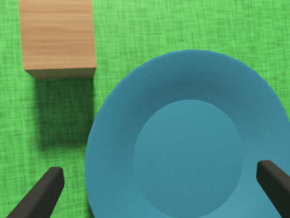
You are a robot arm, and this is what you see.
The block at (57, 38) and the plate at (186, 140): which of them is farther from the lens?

The plate.

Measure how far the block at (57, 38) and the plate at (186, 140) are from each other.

0.136 m.

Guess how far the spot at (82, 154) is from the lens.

0.215 m.

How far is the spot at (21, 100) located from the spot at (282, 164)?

0.235 m.

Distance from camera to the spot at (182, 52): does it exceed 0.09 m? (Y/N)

Y.

